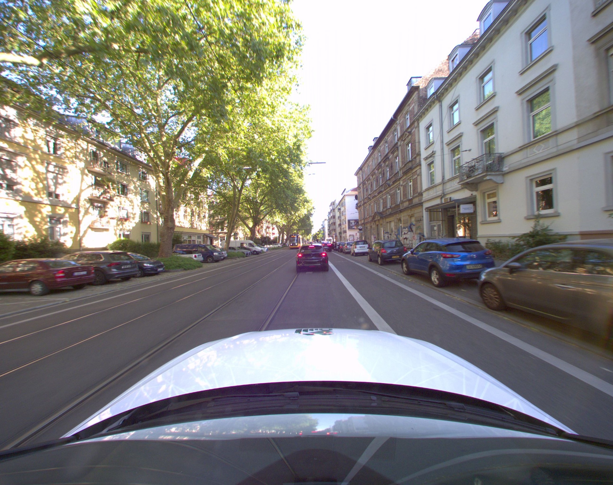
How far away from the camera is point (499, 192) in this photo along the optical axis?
12572 millimetres

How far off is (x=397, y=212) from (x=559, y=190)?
17359 millimetres

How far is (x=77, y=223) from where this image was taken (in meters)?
21.4

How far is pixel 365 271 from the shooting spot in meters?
11.2

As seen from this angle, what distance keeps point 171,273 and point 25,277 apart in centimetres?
641

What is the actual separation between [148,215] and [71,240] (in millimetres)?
10815

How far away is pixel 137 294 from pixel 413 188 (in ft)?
74.9

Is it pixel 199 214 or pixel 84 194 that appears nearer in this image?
pixel 84 194

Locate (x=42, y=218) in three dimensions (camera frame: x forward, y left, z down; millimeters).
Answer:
(18565, 21721, -1801)

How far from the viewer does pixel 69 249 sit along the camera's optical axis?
60.0 feet

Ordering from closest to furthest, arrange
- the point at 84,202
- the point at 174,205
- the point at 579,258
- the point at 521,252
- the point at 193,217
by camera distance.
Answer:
the point at 579,258
the point at 521,252
the point at 174,205
the point at 84,202
the point at 193,217

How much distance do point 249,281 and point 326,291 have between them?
3.79 m

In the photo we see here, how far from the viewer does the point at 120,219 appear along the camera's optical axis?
26.1m

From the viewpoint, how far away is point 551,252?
387 cm

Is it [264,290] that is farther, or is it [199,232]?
[199,232]

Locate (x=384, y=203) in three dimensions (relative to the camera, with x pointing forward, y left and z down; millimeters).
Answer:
(31923, -10256, -5202)

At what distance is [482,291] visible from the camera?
5353 millimetres

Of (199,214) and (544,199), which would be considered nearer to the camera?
(544,199)

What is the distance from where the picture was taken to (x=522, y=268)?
4383mm

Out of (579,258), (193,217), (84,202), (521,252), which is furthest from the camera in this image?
(193,217)

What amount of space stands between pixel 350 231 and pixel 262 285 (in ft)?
191

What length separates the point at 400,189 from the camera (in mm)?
26158

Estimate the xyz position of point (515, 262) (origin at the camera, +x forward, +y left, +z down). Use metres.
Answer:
(4.48, -4.01, 0.41)
